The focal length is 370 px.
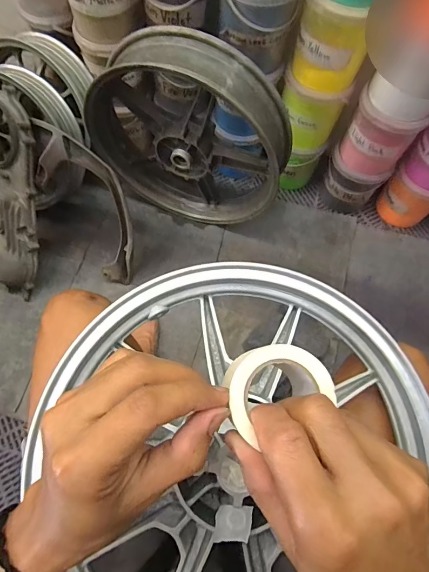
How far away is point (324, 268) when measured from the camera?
99.9 cm

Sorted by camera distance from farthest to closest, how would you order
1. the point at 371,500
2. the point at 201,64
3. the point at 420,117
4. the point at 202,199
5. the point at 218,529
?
the point at 202,199 > the point at 420,117 > the point at 201,64 > the point at 218,529 > the point at 371,500

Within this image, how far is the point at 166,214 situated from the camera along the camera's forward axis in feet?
3.409

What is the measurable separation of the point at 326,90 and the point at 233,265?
61.5cm

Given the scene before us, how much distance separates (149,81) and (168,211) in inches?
13.12

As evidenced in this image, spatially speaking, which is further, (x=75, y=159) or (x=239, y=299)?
(x=239, y=299)

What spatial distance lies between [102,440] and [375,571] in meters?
0.132

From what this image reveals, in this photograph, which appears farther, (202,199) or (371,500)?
(202,199)

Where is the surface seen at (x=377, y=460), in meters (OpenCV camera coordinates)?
(0.079, 0.085, 0.179)

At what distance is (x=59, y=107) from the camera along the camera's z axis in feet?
2.761

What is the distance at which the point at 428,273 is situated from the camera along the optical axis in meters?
0.996

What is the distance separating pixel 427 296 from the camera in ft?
3.178

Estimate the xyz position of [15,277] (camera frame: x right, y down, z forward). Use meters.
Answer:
(-0.468, -0.020, 0.865)

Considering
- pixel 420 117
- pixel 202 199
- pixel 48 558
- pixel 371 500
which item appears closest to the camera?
pixel 371 500

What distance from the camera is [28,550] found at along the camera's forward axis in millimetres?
211

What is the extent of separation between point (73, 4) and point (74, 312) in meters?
0.717

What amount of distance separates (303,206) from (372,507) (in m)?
0.999

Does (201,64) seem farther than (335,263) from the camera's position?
No

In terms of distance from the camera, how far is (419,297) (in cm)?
96.7

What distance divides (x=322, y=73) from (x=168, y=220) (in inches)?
20.14

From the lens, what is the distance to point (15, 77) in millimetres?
837

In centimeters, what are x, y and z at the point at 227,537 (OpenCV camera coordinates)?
(1.1, 21.0, 30.7)

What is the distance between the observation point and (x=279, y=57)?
2.580ft
